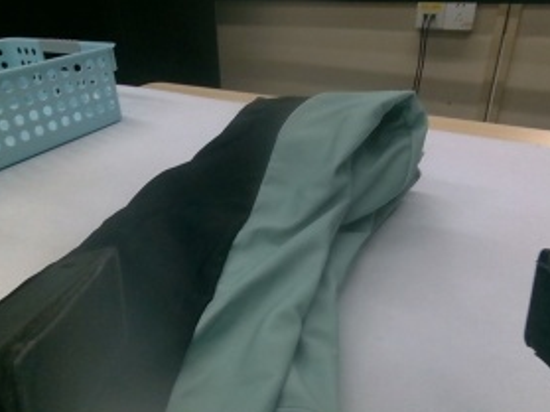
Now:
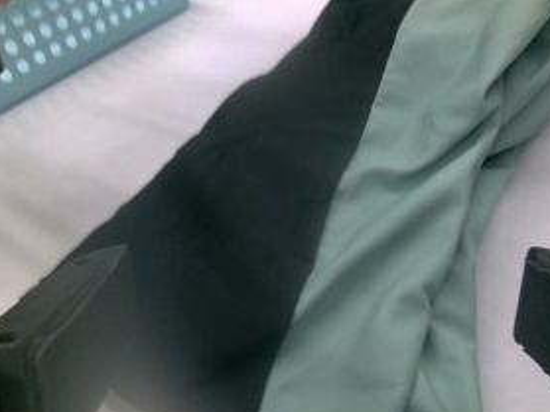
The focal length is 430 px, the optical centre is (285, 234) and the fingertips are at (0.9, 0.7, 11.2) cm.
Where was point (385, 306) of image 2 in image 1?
[266, 322]
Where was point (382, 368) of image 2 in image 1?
[263, 365]
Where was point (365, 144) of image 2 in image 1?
[256, 212]
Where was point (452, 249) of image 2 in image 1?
[316, 280]
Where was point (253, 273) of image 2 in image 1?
[162, 306]
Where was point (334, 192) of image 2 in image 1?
[231, 245]
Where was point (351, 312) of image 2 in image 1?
[241, 330]
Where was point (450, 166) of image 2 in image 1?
[314, 223]
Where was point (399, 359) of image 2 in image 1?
[275, 357]
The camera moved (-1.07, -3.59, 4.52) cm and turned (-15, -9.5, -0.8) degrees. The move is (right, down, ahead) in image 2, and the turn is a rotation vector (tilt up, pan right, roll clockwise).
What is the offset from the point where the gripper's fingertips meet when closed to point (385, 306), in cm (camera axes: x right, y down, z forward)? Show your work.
Match in image 1: (266, 322)
Lens distortion: small
Corrected for the turn = (266, 322) rotated by (15, 9.5, 0.8) degrees = (337, 208)
Disparity in y = 208 - 306 = -98 px
Pixels from centre = 208 - 234 = -26 px
Depth = (focal length * move down - pixels from centre * move ahead) / disparity = (430 * (-3.59) - (-26) * 4.52) / (-98) = (-1543.7 - (-117.52)) / (-98) = -1426.18 / (-98) = 14.6 cm
Right of the camera = (x - centre x) * depth / focal length = (385 - 285) * 14.6 / 430 = 3.4 cm
Down from the camera = (y - centre y) * depth / focal length = (306 - 234) * 14.6 / 430 = 2.4 cm
Offset = (right, down, depth) - fingertips = (3.4, 2.4, 14.6) - (0.9, 0.7, 11.2) = (2.5, 1.7, 3.4) cm
If I closed now, would that point be between the fingertips? no
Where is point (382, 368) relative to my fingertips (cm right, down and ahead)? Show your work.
Match in image 1: (263, 365)
Lens distortion: small
Corrected for the turn = (263, 365) rotated by (15, 9.5, 0.8) degrees = (333, 249)
Disparity in y = 249 - 368 = -119 px
Pixels from centre = 249 - 234 = 15 px
Depth = (focal length * move down - pixels from centre * move ahead) / disparity = (430 * (-3.59) - 15 * 4.52) / (-119) = (-1543.7 - 67.8) / (-119) = -1611.5 / (-119) = 13.5 cm
Right of the camera = (x - centre x) * depth / focal length = (382 - 285) * 13.5 / 430 = 3.0 cm
Down from the camera = (y - centre y) * depth / focal length = (368 - 234) * 13.5 / 430 = 4.2 cm
Offset = (right, down, depth) - fingertips = (3.0, 4.2, 13.5) - (0.9, 0.7, 11.2) = (2.1, 3.5, 2.3) cm
If I closed now, would that point be between the fingertips? no
